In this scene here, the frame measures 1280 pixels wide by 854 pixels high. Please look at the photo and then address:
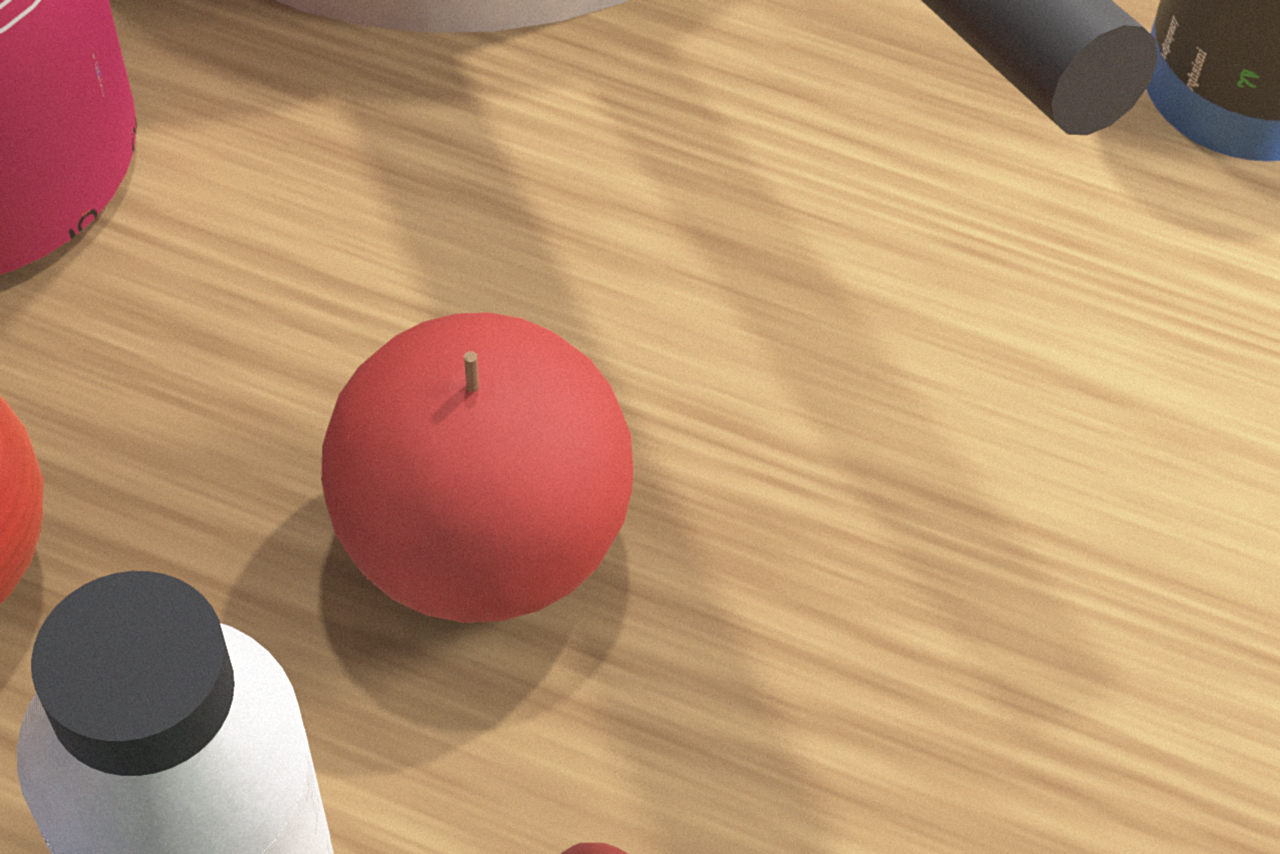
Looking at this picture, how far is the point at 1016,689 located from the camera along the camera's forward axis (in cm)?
45.8

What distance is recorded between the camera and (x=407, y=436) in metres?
0.423

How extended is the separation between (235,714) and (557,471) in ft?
0.304

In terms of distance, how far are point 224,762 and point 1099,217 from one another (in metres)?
0.270

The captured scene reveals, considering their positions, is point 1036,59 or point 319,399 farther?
point 319,399

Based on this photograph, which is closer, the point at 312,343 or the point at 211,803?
the point at 211,803

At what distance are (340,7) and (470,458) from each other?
7.07 inches

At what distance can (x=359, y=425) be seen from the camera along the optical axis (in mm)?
429

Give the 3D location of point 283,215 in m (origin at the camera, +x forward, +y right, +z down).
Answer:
(0.523, -0.085, -0.050)

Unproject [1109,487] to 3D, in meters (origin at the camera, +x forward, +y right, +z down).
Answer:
(0.486, 0.104, 0.013)

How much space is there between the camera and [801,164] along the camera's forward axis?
0.535 m

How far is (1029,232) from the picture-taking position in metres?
0.526

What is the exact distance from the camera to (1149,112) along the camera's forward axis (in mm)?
548

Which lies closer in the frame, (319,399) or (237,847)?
(237,847)

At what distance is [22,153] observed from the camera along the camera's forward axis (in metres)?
0.479

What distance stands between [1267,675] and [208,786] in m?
0.229

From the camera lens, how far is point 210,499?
0.479m
